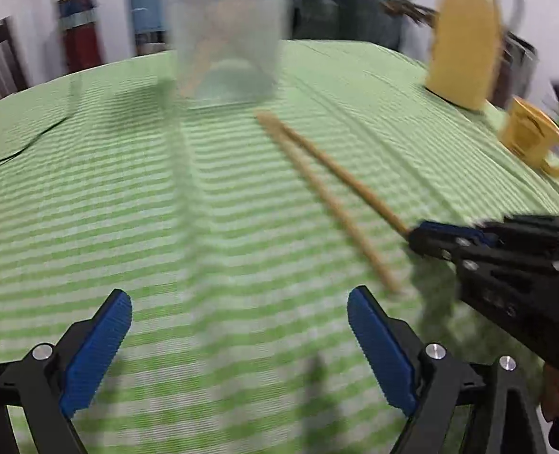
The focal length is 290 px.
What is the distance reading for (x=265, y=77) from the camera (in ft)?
1.06

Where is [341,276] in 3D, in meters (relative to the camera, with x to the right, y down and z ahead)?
(0.037, 0.029, 0.168)

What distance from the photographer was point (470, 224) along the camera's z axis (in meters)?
0.20

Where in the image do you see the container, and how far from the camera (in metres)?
(227, 33), 0.267 metres

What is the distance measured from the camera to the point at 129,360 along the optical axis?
0.12 meters

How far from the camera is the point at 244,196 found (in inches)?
8.29

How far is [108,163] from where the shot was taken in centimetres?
22.9

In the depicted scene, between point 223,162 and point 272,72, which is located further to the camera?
point 272,72

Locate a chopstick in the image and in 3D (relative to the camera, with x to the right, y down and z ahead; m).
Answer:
(336, 172), at (0.048, -0.044, 0.239)

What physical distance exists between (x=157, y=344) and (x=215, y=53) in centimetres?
29.5

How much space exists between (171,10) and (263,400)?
339 millimetres

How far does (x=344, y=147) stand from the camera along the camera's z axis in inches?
10.68

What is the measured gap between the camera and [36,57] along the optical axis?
3.159 ft

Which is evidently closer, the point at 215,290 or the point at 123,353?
the point at 123,353

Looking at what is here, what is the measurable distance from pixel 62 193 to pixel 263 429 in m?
0.23

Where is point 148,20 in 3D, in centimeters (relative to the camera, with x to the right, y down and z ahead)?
(-125.8, -210.1, 219.7)

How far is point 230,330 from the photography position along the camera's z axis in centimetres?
13.8

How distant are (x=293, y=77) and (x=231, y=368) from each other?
414 millimetres

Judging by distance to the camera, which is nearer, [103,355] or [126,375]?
[103,355]
